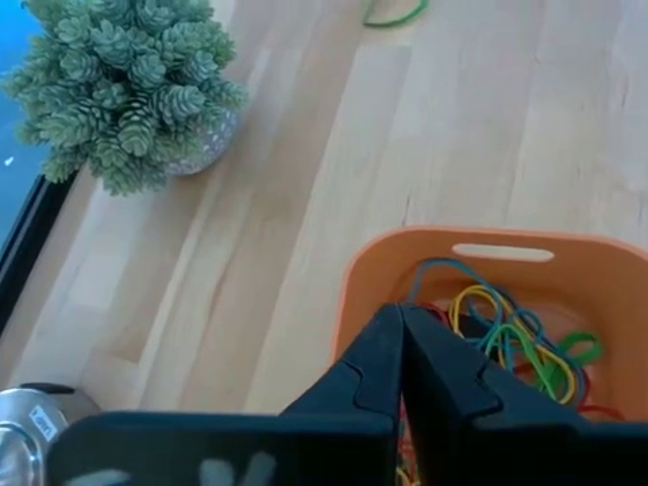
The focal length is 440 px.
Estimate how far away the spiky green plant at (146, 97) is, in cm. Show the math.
Real span ≈ 14.2 cm
Opposite edges: (11, 97), (245, 97)
Apparent span = 245 − 11 = 234 px
Depth = focal length × real span / apparent span = 440 × 14.2 / 234 = 26.7 cm
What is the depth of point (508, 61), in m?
0.319
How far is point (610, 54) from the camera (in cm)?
29.9
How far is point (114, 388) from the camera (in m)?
0.318
